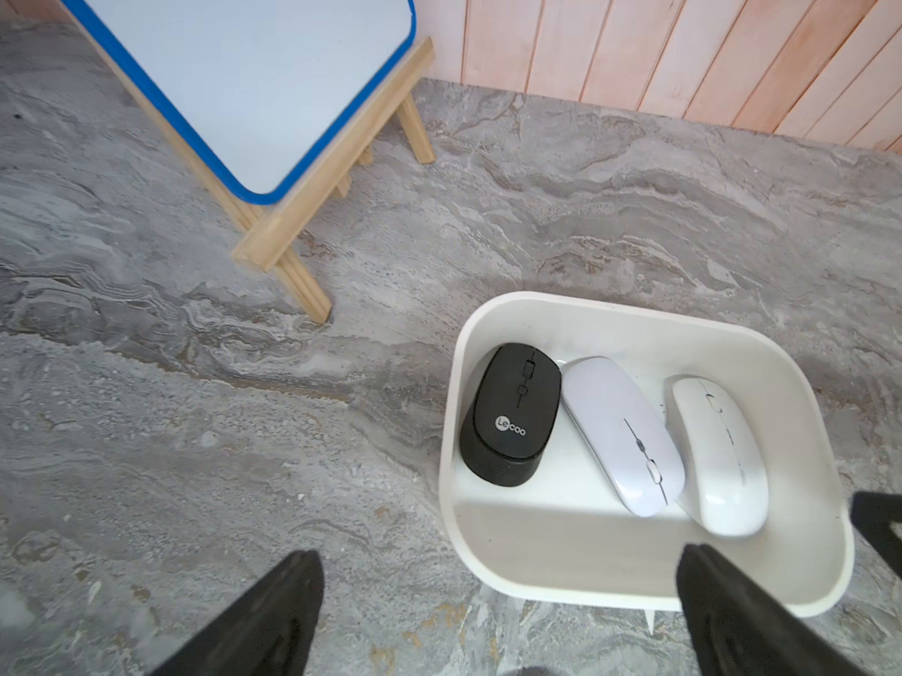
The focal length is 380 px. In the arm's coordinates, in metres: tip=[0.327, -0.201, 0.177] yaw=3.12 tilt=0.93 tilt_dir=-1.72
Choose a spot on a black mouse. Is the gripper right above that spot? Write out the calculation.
Black mouse: pixel (508, 421)
Where the gripper would land: (467, 551)
Offset right in the picture ≈ 0.027 m
Offset up in the picture ≈ 0.070 m
Picture right, in the arm's axes = (cos(yaw), sin(yaw)) = (cos(3.12), sin(3.12)) = (-1.000, 0.022)
Picture up, in the arm's axes = (-sin(yaw), cos(yaw)) = (-0.022, -1.000)
Move = offset right × picture right + offset up × picture up = 0.027 × (-1.000, 0.022) + 0.070 × (-0.022, -1.000) = (-0.029, -0.069) m
Goal = tip + move = (0.327, -0.201) + (-0.029, -0.069) = (0.298, -0.270) m
Distance to move = √((-0.029)² + (-0.069)²) = 0.075 m
Lined up (within 0.02 m)? 0.075 ≥ 0.02, so no
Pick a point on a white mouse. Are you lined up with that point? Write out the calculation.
White mouse: pixel (726, 491)
Where the gripper would land: (467, 551)
Offset right in the picture ≈ 0.173 m
Offset up in the picture ≈ 0.032 m
Picture right, in the arm's axes = (cos(yaw), sin(yaw)) = (cos(3.12), sin(3.12)) = (-1.000, 0.022)
Picture up, in the arm's axes = (-sin(yaw), cos(yaw)) = (-0.022, -1.000)
Move = offset right × picture right + offset up × picture up = 0.173 × (-1.000, 0.022) + 0.032 × (-0.022, -1.000) = (-0.174, -0.028) m
Goal = tip + move = (0.327, -0.201) + (-0.174, -0.028) = (0.153, -0.229) m
Distance to move = √((-0.174)² + (-0.028)²) = 0.176 m
Lined up (within 0.02 m)? 0.176 ≥ 0.02, so no
